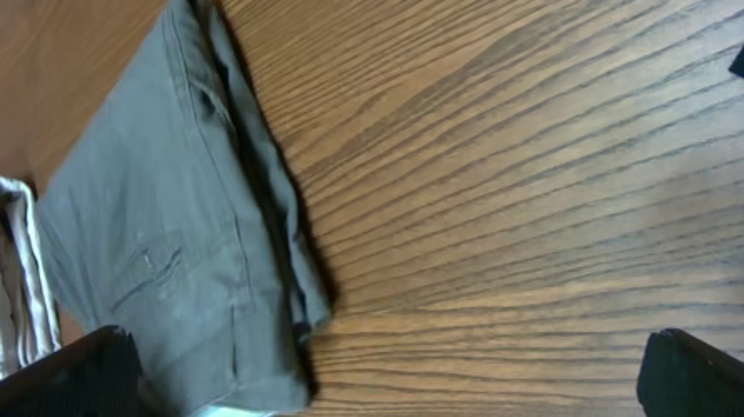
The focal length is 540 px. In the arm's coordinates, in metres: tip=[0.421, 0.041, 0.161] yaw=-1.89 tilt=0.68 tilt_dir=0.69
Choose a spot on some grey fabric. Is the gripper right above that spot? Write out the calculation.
Grey fabric: pixel (177, 251)
Going straight down, the gripper lands at: (613, 211)
Error right in the picture ≈ -0.299 m
Error up in the picture ≈ -0.061 m
Picture right, in the arm's axes = (cos(yaw), sin(yaw)) = (cos(-1.89), sin(-1.89)) = (-0.314, -0.949)
Picture up, in the arm's axes = (-sin(yaw), cos(yaw)) = (0.949, -0.314)
Move = error right × picture right + error up × picture up = -0.299 × (-0.314, -0.949) + (-0.061) × (0.949, -0.314) = (0.036, 0.303) m
Target = tip + move = (0.421, 0.041) + (0.036, 0.303) = (0.457, 0.344) m
Distance to move = √(0.036² + 0.303²) = 0.305 m
Lined up (within 0.02 m)? 0.305 ≥ 0.02, so no
